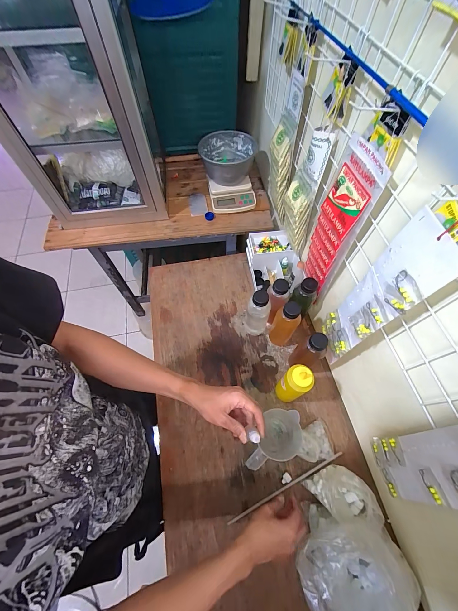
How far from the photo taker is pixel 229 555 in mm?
399

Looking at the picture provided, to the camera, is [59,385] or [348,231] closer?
[59,385]

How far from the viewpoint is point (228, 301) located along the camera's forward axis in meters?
0.833

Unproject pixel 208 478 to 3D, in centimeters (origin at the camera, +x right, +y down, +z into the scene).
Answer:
(-4.9, 41.5, 59.7)

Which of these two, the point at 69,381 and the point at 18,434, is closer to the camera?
the point at 18,434

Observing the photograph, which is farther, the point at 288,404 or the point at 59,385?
the point at 288,404

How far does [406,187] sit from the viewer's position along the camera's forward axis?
1.226 feet

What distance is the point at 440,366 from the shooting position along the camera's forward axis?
370mm

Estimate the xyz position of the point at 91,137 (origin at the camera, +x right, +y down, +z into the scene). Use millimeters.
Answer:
(-384, -469, 694)

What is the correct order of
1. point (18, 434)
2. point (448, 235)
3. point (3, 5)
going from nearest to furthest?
point (18, 434) → point (448, 235) → point (3, 5)

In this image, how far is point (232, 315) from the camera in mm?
796

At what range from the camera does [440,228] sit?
30.3cm

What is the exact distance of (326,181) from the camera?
1.808 feet

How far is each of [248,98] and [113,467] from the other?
1.199m

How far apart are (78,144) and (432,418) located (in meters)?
0.980

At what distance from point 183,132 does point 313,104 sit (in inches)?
30.28

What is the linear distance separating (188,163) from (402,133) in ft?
2.840

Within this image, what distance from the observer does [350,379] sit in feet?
2.102

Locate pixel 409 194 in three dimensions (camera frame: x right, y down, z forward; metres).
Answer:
(0.273, -0.168, 0.377)

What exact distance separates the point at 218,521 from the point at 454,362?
1.874 feet

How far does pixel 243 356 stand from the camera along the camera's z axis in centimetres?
72.8

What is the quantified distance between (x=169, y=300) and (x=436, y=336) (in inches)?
27.13

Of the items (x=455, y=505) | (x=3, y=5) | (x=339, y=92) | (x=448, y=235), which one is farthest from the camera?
(x=3, y=5)
